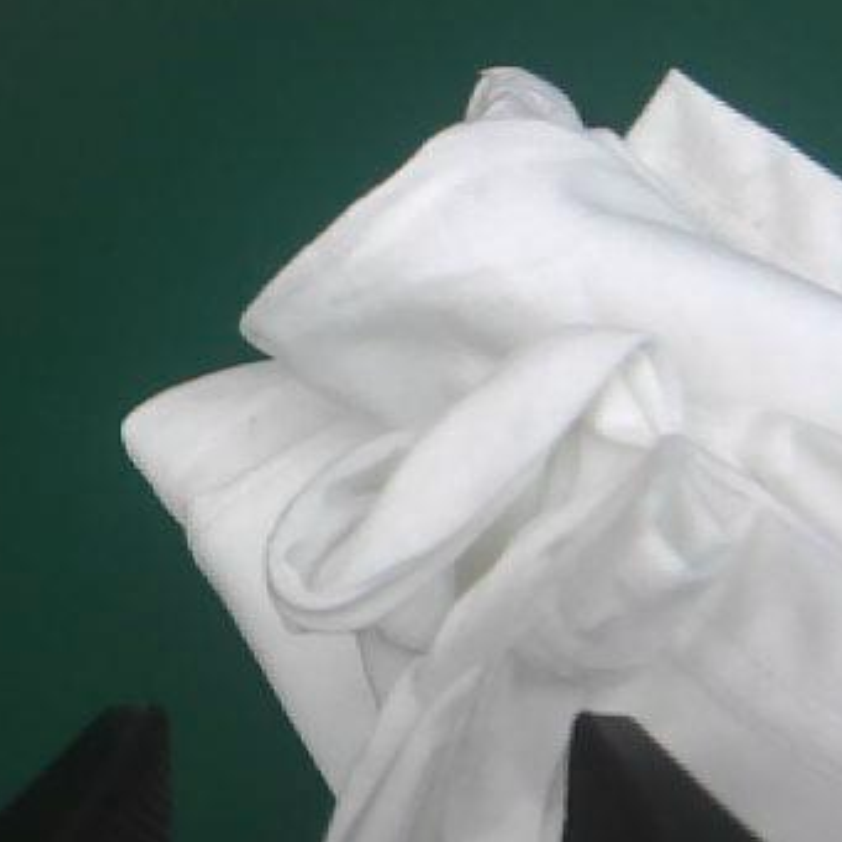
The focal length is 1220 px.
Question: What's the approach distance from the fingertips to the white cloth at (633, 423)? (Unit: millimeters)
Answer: Approx. 92 millimeters.

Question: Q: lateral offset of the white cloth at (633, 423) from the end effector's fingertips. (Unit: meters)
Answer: From here, 0.045 meters to the right.

